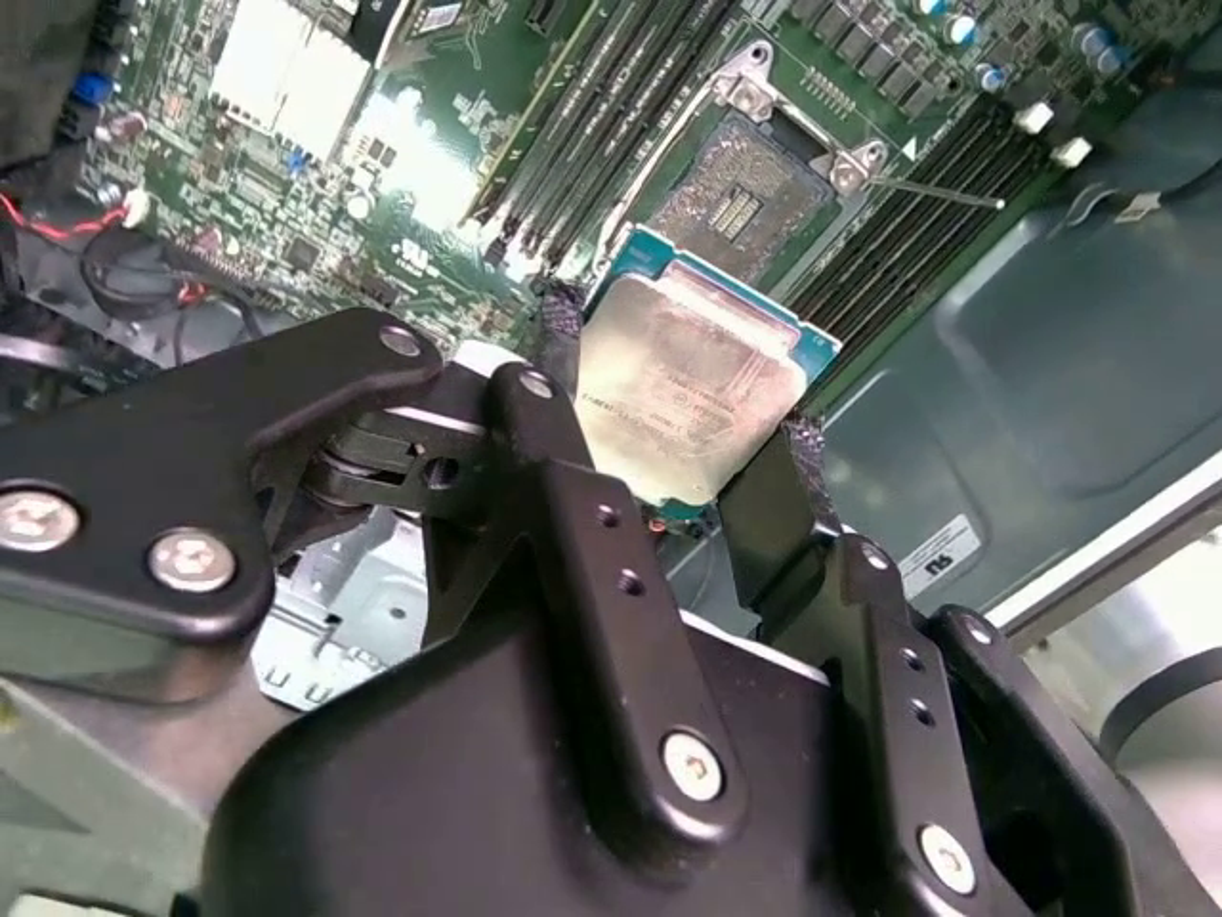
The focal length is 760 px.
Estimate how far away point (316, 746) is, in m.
0.057
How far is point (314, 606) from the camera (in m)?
0.308
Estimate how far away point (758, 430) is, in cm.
14.7
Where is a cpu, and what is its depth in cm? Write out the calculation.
Position in the image: (692, 379)
Edge pixels: (583, 327), (767, 437)
Size in the image = √((767 − 583)² + (437 − 327)²) = 214 px
Real size ≈ 4.2 cm
Distance = focal length × real size ÷ size in the image = 760 × 4.2 ÷ 214 = 14.9 cm
